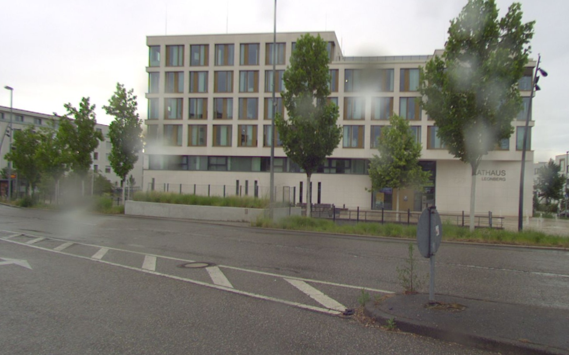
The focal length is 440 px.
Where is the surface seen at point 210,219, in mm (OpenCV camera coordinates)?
(-3482, 1924, 20985)

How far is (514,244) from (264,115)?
43.9 metres

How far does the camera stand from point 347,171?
175ft

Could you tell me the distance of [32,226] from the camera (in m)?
19.5

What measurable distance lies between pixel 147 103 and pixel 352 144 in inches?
1051

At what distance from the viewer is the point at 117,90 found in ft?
87.3

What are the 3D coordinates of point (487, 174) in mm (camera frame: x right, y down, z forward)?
(23315, -311, 48161)

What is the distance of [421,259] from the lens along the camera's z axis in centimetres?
933

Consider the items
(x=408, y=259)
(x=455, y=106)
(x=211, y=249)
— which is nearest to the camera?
(x=408, y=259)

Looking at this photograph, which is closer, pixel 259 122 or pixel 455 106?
pixel 455 106

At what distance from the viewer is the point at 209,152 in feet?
181

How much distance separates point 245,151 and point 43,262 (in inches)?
1749

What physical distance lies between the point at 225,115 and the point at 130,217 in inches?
1281

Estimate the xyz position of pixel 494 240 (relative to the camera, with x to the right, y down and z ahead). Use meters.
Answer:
(6.05, 1.76, 12.05)

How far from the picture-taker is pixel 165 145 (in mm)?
56716

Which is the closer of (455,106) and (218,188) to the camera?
(455,106)

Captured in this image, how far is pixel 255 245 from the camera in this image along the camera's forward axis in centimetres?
1239

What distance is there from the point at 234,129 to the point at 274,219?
3577 cm

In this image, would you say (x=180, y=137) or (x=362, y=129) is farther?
(x=180, y=137)

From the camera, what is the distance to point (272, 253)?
1053cm

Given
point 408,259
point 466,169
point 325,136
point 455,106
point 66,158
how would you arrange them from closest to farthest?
1. point 408,259
2. point 455,106
3. point 325,136
4. point 66,158
5. point 466,169

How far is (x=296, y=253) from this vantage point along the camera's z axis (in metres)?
10.7

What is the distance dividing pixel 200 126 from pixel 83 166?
25653 millimetres
